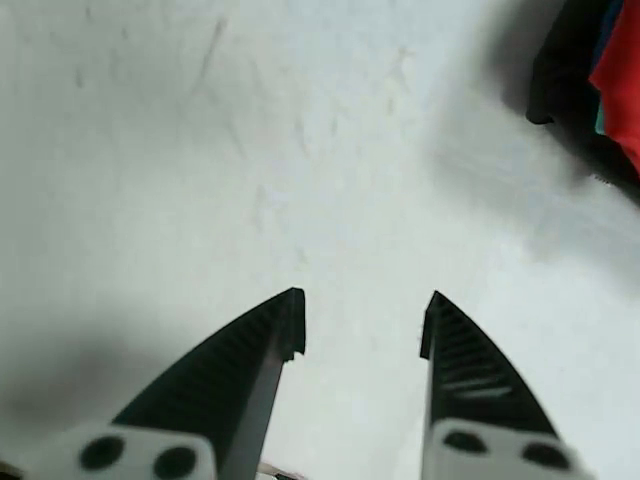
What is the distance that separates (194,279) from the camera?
0.242 m

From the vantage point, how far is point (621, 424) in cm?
26.9

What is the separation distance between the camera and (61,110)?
230mm

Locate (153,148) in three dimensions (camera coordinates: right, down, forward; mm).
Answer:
(-92, -48, 236)

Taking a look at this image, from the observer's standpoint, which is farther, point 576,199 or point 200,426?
point 576,199

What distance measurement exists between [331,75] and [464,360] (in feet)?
0.606

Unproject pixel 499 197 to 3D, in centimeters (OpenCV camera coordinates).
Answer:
(9.5, -2.4, 25.4)

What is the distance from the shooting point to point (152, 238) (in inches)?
9.41

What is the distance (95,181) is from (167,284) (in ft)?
0.212

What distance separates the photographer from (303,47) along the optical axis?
239 mm

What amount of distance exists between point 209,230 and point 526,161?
0.179 meters

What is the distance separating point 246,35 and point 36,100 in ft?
0.366

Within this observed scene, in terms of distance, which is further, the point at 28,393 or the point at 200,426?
the point at 28,393

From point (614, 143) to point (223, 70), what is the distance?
0.671ft

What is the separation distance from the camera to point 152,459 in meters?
0.071

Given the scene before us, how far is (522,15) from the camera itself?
9.75 inches

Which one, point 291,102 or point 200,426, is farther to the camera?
point 291,102

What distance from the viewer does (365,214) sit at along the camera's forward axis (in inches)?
9.76

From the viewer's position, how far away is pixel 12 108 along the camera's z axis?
0.749 ft

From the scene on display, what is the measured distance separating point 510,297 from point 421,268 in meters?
0.055

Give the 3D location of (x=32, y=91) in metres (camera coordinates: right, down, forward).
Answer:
(-0.151, -0.075, 0.228)
